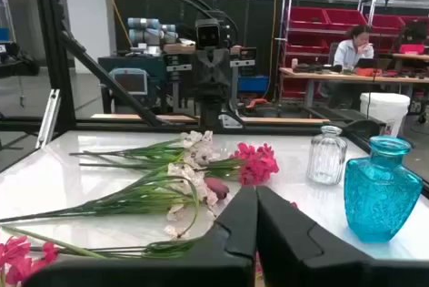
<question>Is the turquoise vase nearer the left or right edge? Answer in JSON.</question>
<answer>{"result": "right"}</answer>
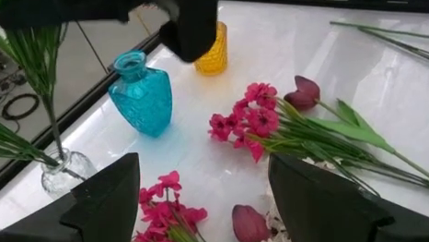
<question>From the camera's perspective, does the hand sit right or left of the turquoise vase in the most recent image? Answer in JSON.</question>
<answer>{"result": "right"}</answer>
